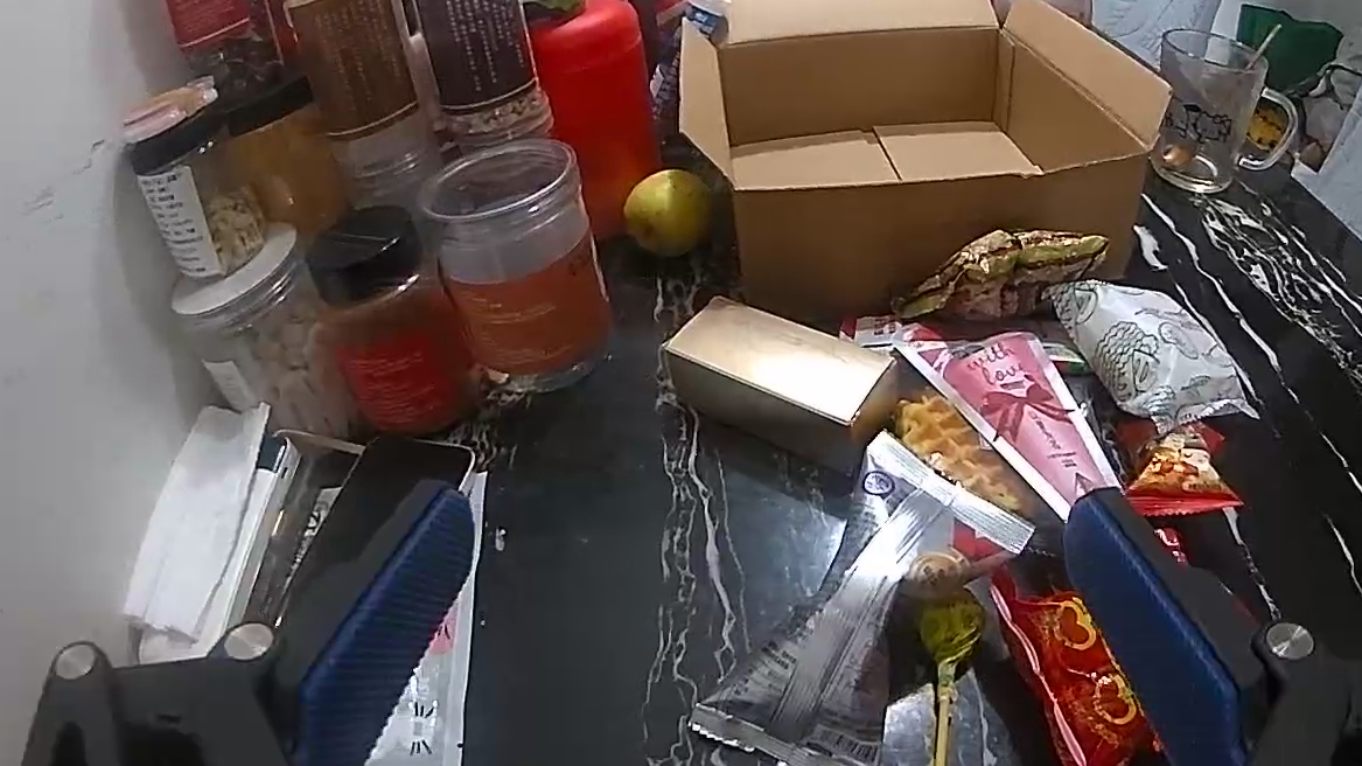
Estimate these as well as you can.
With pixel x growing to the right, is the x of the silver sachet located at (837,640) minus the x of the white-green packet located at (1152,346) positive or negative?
negative
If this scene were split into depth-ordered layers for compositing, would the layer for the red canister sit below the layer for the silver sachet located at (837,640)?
yes
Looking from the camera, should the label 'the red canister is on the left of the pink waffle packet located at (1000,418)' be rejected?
no
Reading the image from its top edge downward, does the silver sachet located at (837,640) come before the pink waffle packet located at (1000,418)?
no
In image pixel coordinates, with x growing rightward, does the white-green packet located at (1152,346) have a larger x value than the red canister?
yes
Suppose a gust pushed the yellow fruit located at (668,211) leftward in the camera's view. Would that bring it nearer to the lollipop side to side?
no
